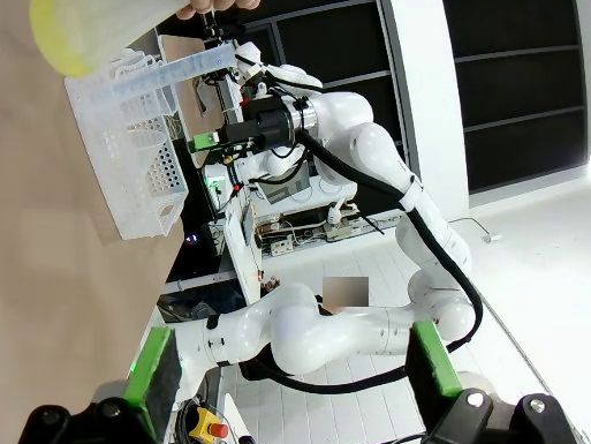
As seen in the photo, which lies farther from the camera: the surface at (x=571, y=203) or the surface at (x=113, y=108)?
the surface at (x=571, y=203)
Tell me: the surface at (x=349, y=269) or the surface at (x=89, y=257), which is nearer the camera?
the surface at (x=89, y=257)
Give the depth of the surface at (x=550, y=269) relative to the camera. Give it in m. A rough figure will do.
3.5 meters
Camera-to-surface at (x=67, y=398) range? Give it in m. A rough figure will do.
0.4 meters
